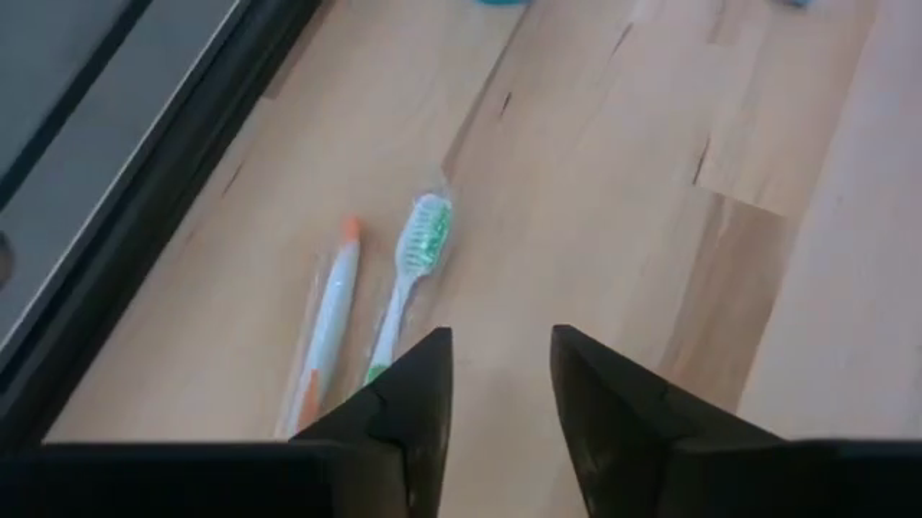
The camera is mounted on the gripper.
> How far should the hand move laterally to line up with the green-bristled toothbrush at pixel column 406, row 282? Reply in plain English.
To line the gripper up with the green-bristled toothbrush at pixel column 406, row 282, it needs to move 3.2 cm left.
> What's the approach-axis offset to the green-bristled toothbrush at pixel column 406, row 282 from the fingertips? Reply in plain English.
The remaining forward travel before the fingers are even with the green-bristled toothbrush at pixel column 406, row 282 is 6.6 cm.
